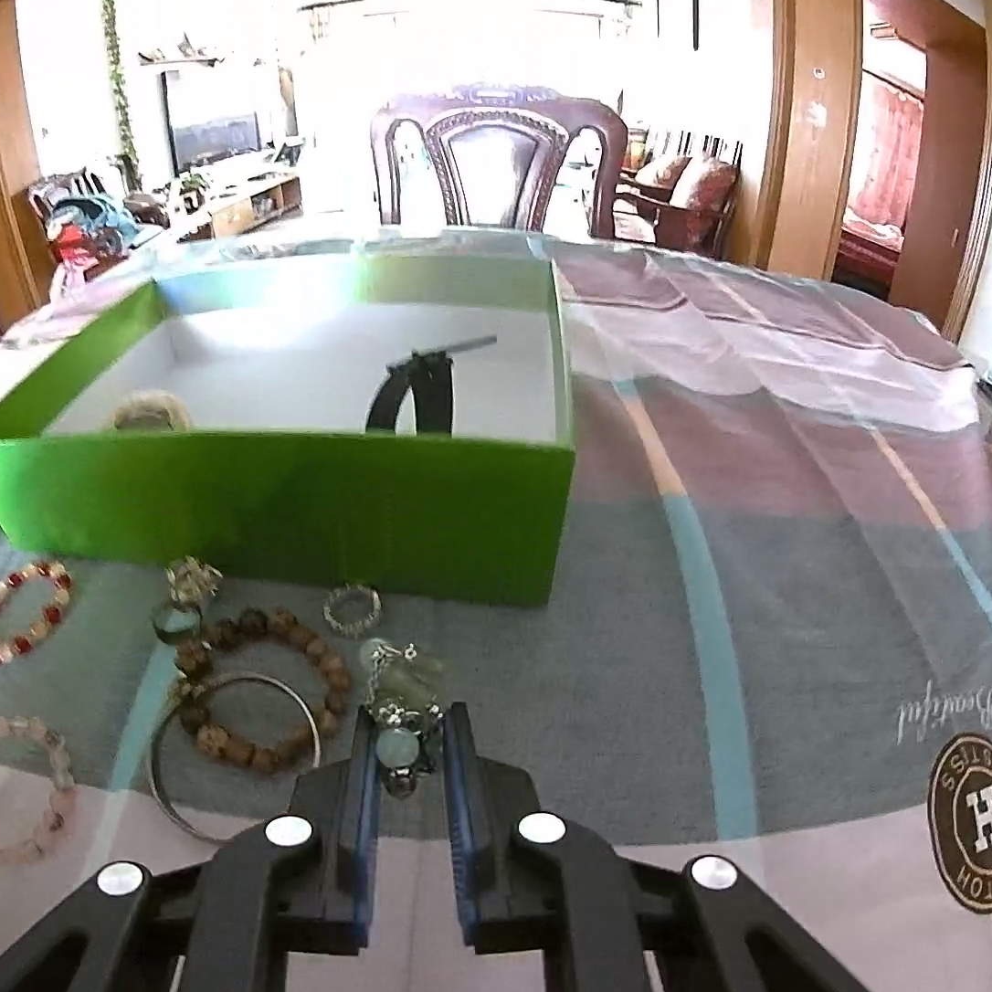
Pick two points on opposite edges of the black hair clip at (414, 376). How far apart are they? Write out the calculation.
Actual span ≈ 2.7 cm
Endpoints: (389, 365), (454, 395)
Span in pixels = √((454 - 389)² + (395 - 365)²) = 72 px
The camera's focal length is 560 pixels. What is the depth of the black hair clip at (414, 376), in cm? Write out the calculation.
Depth = focal length × actual span / span in pixels = 560 × 2.7 / 72 = 21.0 cm
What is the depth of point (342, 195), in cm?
395.9
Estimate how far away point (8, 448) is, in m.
0.190
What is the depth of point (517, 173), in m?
0.768
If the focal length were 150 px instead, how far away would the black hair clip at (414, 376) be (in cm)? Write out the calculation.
Depth = focal length × actual span / span in pixels = 150 × 2.7 / 72 = 5.6 cm
